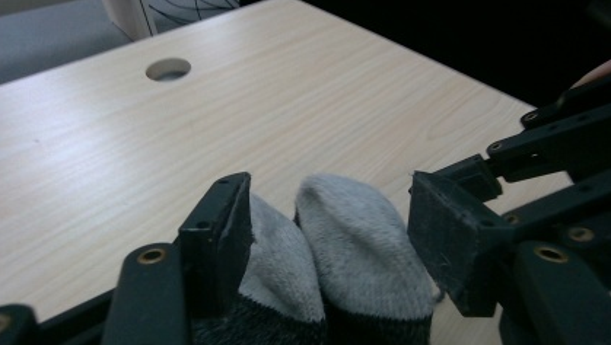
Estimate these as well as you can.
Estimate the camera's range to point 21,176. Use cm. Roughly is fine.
25 centimetres

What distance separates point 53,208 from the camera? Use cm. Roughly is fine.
23 centimetres

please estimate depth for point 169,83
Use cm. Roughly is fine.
34 centimetres

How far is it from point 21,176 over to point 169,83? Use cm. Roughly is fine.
16 centimetres

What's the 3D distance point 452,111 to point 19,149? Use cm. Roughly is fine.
41 centimetres

